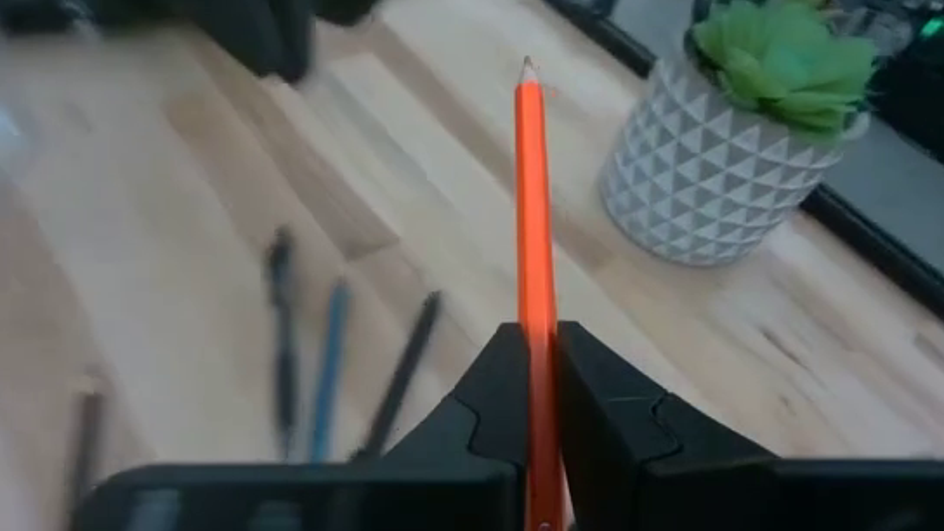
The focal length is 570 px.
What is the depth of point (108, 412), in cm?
26.4
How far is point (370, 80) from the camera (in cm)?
46.6
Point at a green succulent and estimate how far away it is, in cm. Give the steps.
Pixel: (792, 70)
Opposite edges: (701, 21), (863, 96)
Size in the image = sqrt((863 - 701)^2 + (96 - 21)^2) = 179 px
True size: about 10.0 cm
Distance from the camera = focal length * true size / size in the image = 570 * 10.0 / 179 = 31.8 cm
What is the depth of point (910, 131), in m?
2.44
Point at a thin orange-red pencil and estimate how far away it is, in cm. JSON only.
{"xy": [535, 228], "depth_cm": 12.2}
